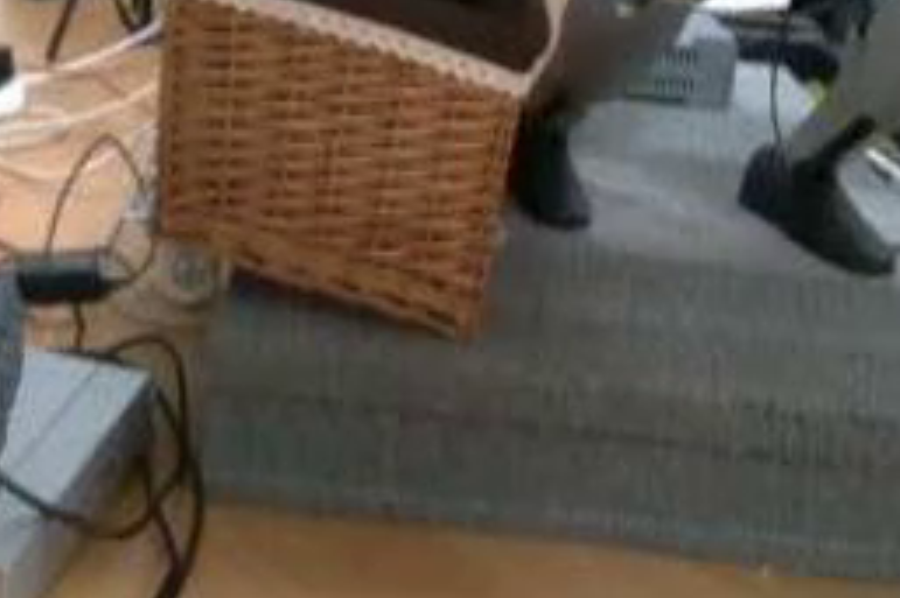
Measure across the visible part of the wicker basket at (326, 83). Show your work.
True size ≈ 28.6 cm
Edges: (162, 41), (511, 131)
Apparent size = √((511 - 162)² + (131 - 41)²) = 360 px
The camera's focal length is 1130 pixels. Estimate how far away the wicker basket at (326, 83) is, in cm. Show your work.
Depth = focal length · true size / apparent size = 1130 · 28.6 / 360 = 89.8 cm
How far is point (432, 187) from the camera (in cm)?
92.6
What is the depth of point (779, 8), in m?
2.192
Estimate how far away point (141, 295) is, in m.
1.240
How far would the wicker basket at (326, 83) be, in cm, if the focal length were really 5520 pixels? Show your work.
Depth = focal length · true size / apparent size = 5520 · 28.6 / 360 = 438.5 cm
